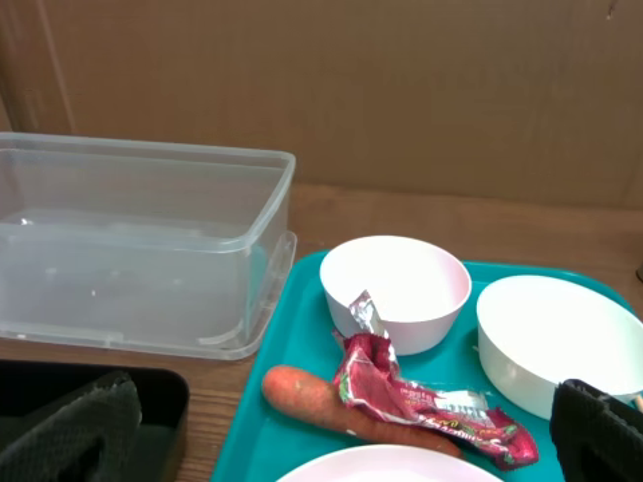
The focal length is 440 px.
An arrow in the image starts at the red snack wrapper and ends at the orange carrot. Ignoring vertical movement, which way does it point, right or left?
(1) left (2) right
(1) left
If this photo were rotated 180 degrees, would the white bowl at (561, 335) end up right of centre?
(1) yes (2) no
(2) no
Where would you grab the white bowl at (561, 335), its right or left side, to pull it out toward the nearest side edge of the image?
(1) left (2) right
(2) right
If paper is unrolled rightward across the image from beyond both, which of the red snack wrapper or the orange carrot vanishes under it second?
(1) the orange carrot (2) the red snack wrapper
(2) the red snack wrapper
